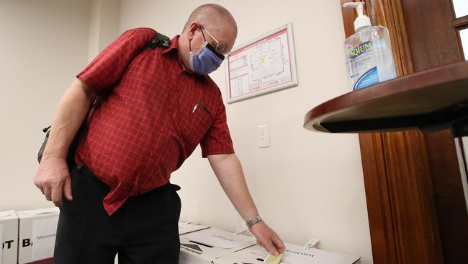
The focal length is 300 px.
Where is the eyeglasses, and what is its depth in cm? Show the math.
Position in the image: (218, 45)
Endpoints: (200, 27), (228, 56)
Size in pixels = √((228 − 200)² + (56 − 27)²) = 40 px
True size ≈ 14.8 cm
Depth = focal length × true size / size in pixels = 300 × 14.8 / 40 = 111.0 cm
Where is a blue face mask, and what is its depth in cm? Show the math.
Position in the image: (205, 60)
Endpoints: (190, 66), (220, 54)
Size in pixels = √((220 − 190)² + (66 − 54)²) = 32 px
True size ≈ 11.7 cm
Depth = focal length × true size / size in pixels = 300 × 11.7 / 32 = 109.7 cm
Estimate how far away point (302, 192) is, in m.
1.212
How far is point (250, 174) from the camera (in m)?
1.385
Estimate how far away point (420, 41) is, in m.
1.085
